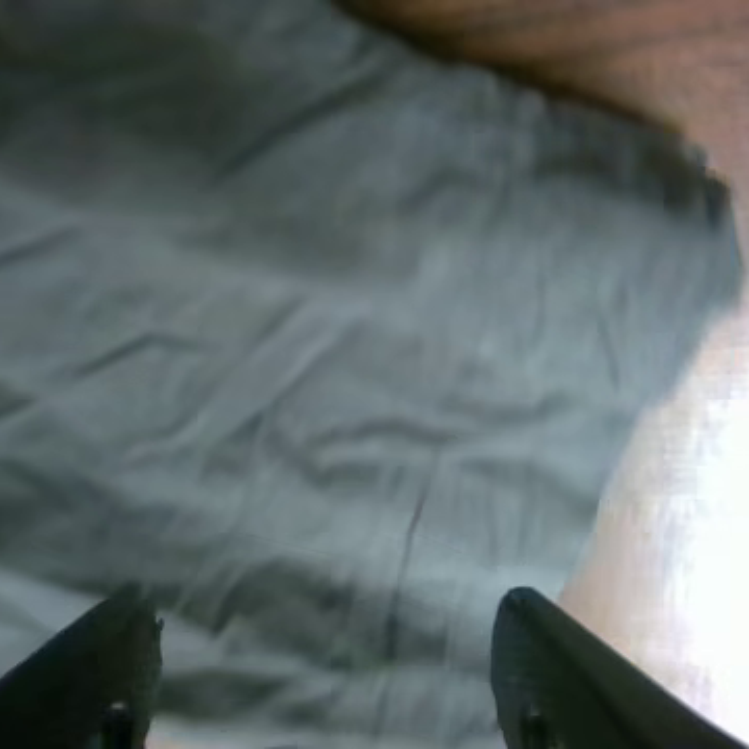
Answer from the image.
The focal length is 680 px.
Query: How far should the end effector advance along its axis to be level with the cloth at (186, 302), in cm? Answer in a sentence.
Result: Along the tool axis, the cloth at (186, 302) sits beyond the tool tip by 11.5cm.
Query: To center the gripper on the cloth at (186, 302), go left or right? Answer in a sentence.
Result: Relative to the end effector, the cloth at (186, 302) falls on the left.
